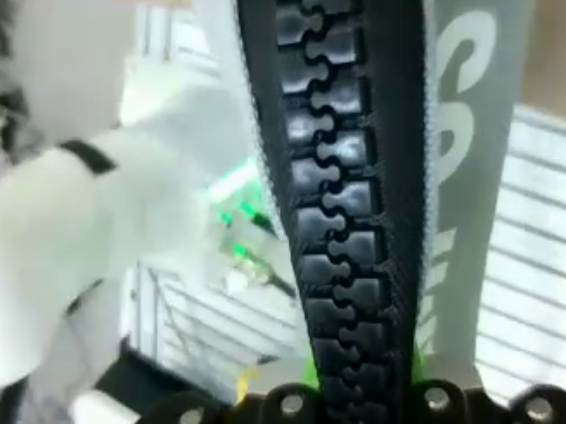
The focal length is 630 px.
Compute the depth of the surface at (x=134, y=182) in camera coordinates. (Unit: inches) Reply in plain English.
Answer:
It's about 19.5 inches away.
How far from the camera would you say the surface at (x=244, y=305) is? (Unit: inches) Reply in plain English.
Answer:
Around 27.8 inches.
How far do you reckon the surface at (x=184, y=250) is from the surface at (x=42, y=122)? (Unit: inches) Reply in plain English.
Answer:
roughly 68.2 inches
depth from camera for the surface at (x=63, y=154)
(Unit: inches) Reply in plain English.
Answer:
Somewhere near 18.8 inches.
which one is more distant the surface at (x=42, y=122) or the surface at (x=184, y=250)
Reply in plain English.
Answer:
The surface at (x=42, y=122), by depth.
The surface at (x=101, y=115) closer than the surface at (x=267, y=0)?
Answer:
no
